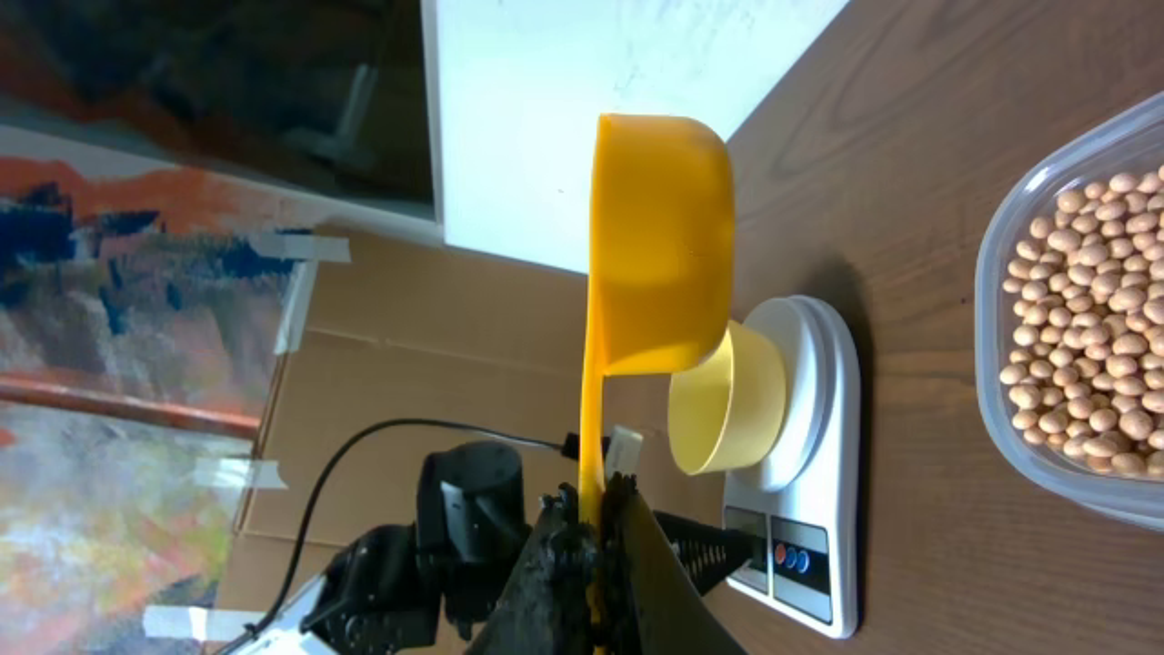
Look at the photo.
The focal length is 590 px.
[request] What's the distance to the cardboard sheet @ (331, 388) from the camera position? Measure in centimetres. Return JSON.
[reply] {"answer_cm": 112.5}
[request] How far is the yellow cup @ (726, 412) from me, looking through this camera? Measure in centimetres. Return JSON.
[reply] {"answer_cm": 37.2}
